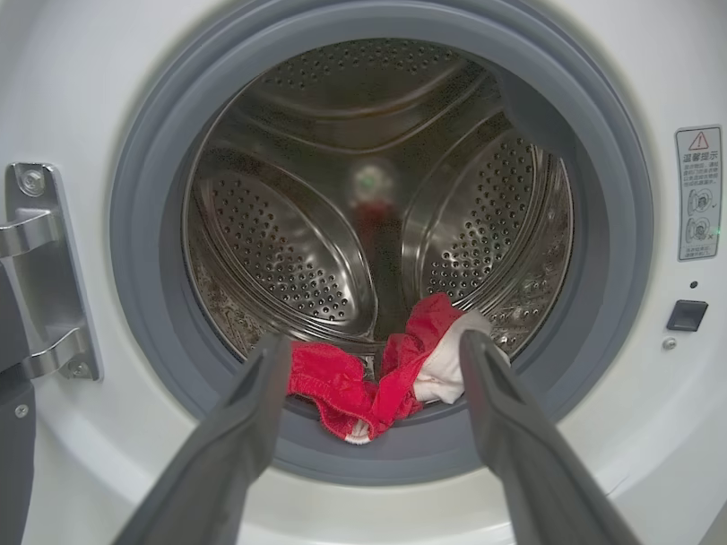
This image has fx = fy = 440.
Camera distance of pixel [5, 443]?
Approximately 9.2 inches.

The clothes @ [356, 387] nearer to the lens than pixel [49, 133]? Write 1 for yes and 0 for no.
0

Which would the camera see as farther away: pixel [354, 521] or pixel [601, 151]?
Pixel [354, 521], I'd say.

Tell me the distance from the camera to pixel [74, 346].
Its depth is about 10.8 inches.

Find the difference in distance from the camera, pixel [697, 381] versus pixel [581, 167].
1.7 inches, approximately.

